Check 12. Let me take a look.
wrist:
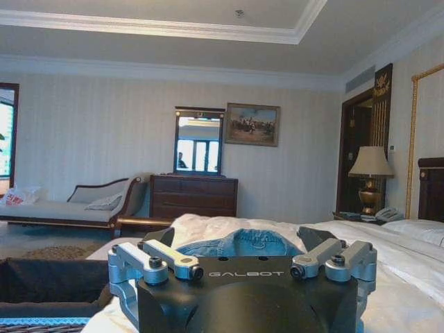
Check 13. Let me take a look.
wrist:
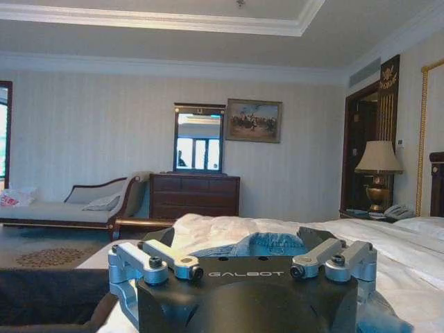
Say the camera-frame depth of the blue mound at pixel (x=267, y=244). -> It's roughly 0.70m from the lens.
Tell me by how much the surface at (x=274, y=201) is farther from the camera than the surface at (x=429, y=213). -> The surface at (x=274, y=201) sits 1.65m further back.
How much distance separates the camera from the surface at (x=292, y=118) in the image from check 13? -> 4.00m.
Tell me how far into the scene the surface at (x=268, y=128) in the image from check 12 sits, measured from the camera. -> Roughly 4.10m from the viewpoint.
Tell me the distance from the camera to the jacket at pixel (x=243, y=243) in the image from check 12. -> The depth is 0.80m.
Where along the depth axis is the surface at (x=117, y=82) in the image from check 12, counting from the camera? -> 4.01m.
